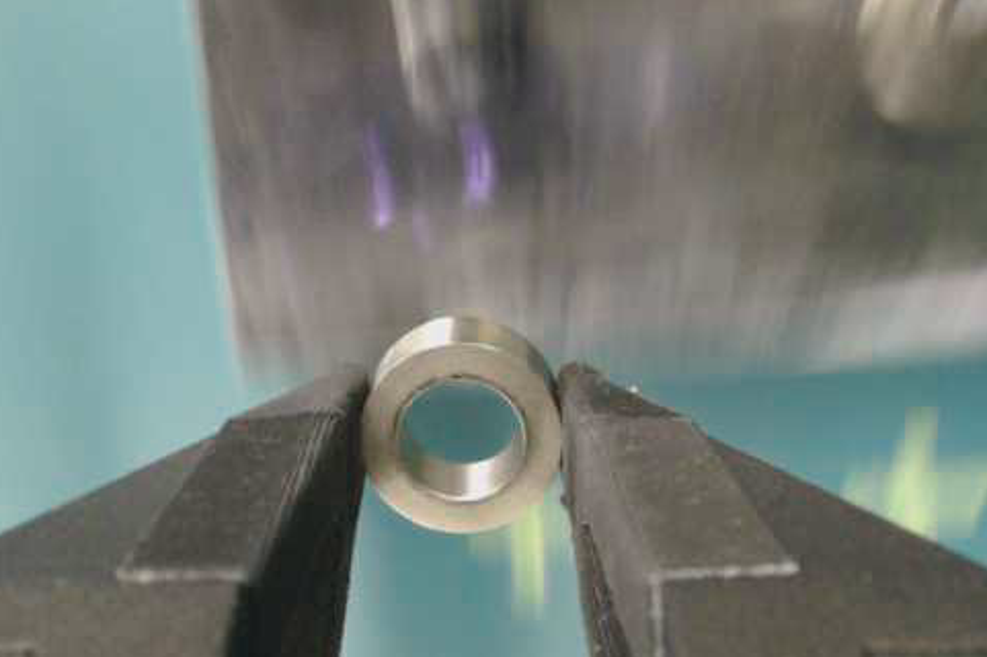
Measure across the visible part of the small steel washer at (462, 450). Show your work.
Actual size: about 2.6 cm
Opposite edges: (462, 317), (462, 532)
Apparent size = 532 - 317 = 215 px
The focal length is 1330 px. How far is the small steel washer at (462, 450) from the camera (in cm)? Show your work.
Distance = focal length * actual size / apparent size = 1330 * 2.6 / 215 = 16.1 cm
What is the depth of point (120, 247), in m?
0.250
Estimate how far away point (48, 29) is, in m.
0.242
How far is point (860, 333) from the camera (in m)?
0.220
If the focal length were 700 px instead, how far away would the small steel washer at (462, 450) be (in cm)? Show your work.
Distance = focal length * actual size / apparent size = 700 * 2.6 / 215 = 8.5 cm
